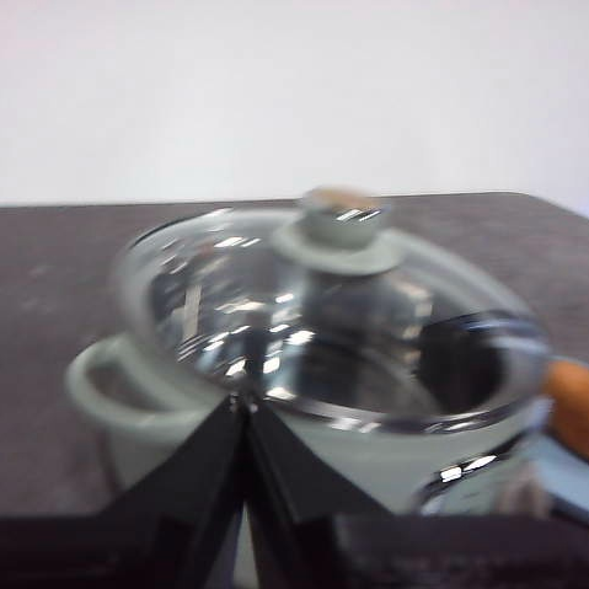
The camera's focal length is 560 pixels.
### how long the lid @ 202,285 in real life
Probably 24.3 centimetres.

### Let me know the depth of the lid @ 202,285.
That's 36.2 centimetres.

